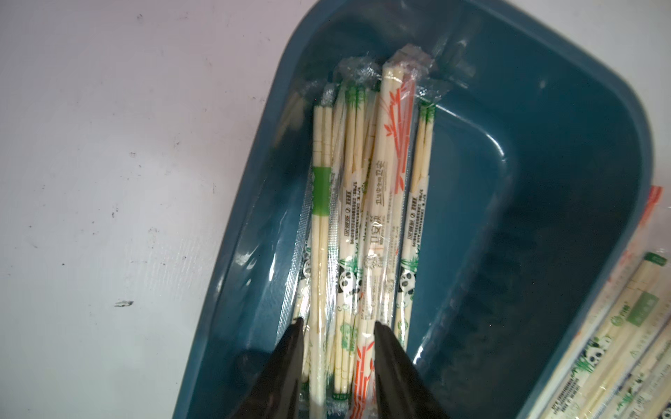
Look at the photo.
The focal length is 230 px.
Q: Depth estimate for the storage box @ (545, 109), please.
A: Maybe 11.2 cm.
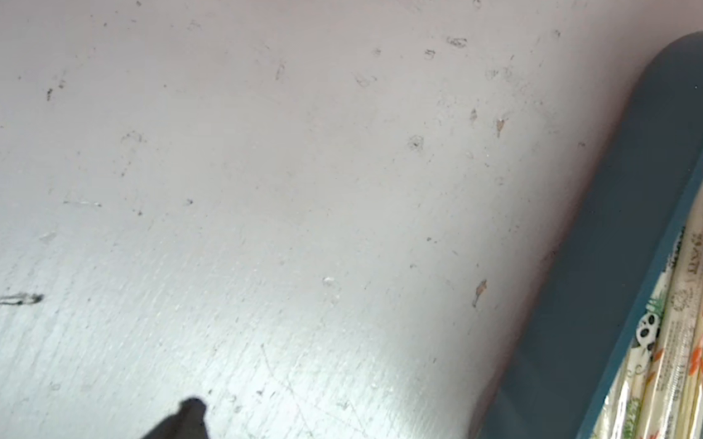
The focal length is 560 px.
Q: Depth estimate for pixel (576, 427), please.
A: Maybe 17.2 cm.
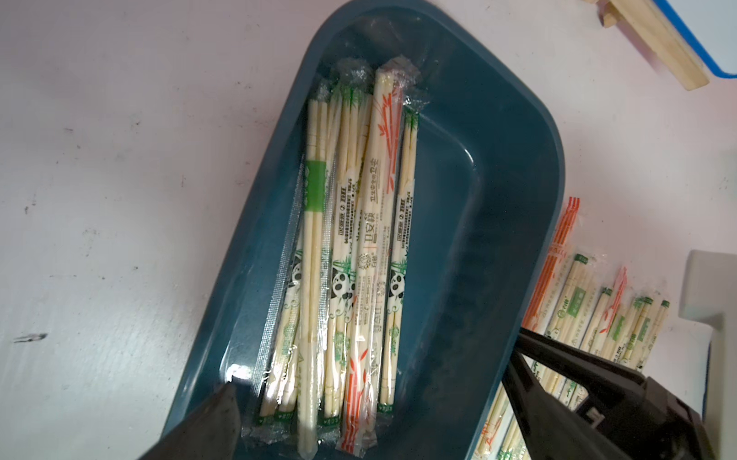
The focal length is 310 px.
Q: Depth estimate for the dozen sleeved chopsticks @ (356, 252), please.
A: Maybe 19.8 cm.
